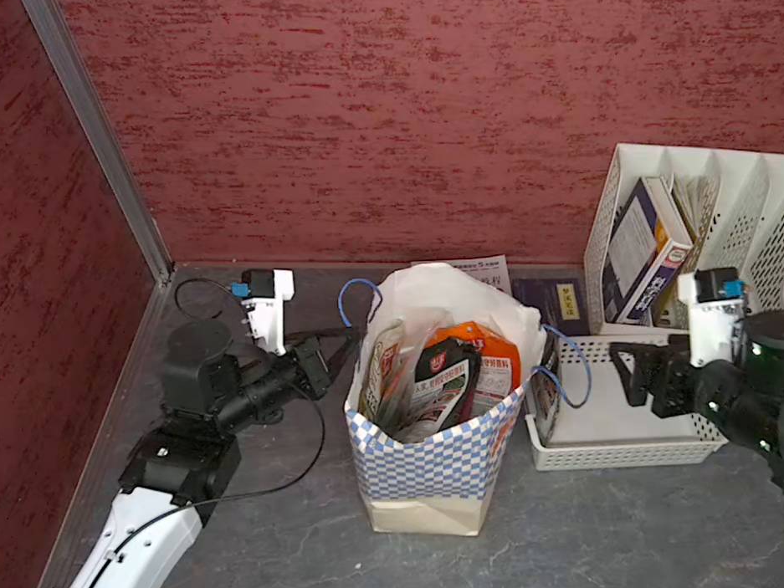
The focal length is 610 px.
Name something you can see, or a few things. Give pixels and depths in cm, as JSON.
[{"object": "blue white box", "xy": [650, 241], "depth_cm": 98.6}]
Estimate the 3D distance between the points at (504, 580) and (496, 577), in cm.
1.2
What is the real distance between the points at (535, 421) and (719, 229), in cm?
57.1
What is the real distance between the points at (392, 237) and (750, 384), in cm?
82.6
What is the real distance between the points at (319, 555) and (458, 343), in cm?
36.8
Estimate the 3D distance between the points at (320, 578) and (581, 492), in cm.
40.9
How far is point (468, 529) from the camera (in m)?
0.879
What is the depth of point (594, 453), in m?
0.922
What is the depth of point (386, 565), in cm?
86.0
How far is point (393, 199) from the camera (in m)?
1.142
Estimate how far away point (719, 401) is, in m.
0.549
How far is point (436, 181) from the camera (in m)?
1.108
